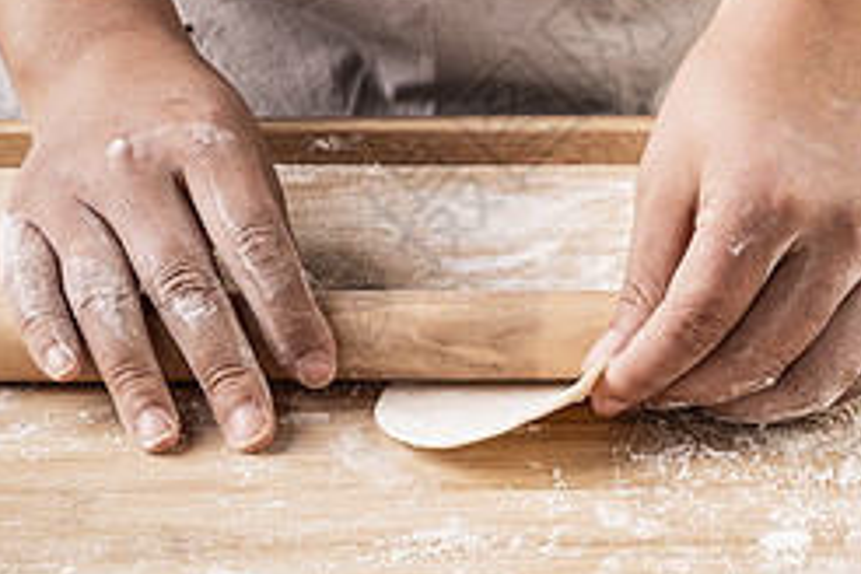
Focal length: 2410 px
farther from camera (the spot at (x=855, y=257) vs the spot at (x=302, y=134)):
spot at (x=302, y=134)
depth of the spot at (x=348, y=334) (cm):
93
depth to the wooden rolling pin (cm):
93
